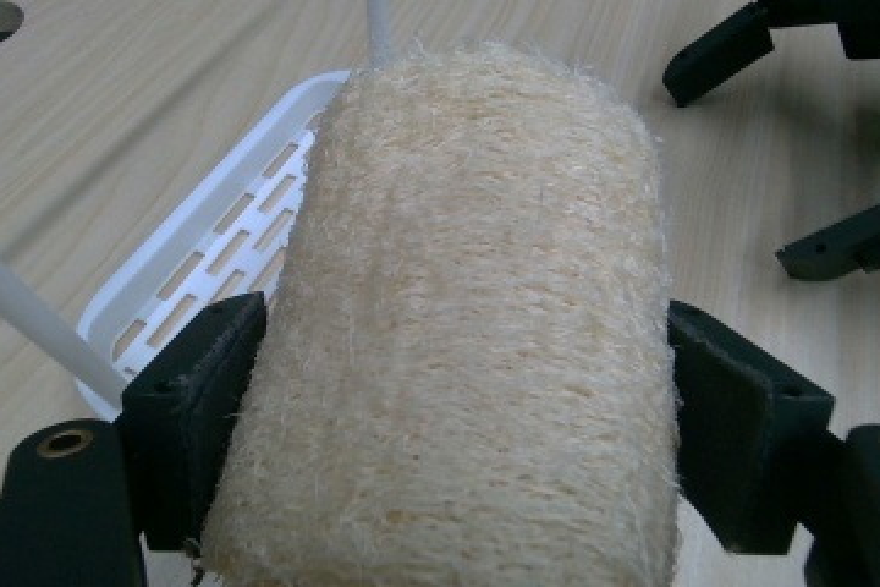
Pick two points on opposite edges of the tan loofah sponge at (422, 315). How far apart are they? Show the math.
Physical size ≈ 5.4 cm
Edge pixels: (270, 315), (666, 315)
Size in the image = 666 − 270 = 396 px
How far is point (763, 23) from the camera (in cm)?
20.9
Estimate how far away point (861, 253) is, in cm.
16.5
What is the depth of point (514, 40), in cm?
26.8
